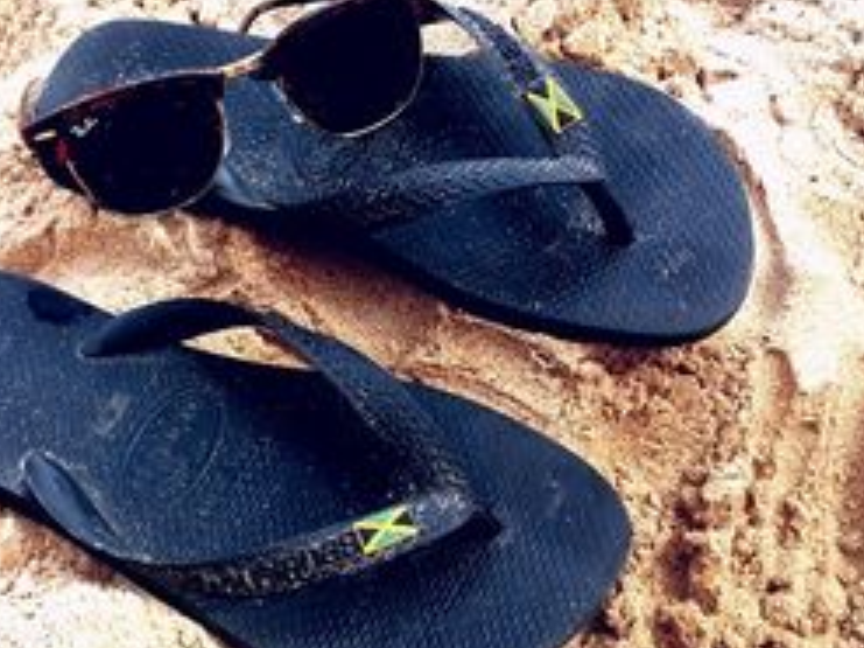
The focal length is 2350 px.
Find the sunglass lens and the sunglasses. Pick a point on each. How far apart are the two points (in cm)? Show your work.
Sunglass lens: pixel (141, 145), depth ≈ 76.1 cm
Sunglasses: pixel (187, 106), depth ≈ 76.4 cm
Offset across the image ≈ 1.9 cm
Depth offset = 76.4 − 76.1 = 0.3 cm
Total distance = √(offset across the image² + depth offset²) = √(1.9² + 0.3²) = 1.9 cm
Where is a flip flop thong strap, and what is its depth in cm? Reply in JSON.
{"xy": [299, 555], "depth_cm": 69.3}
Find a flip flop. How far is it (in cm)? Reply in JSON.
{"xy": [260, 481], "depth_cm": 74.5}
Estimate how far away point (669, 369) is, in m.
0.767
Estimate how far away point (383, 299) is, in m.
0.786
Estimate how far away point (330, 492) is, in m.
0.739
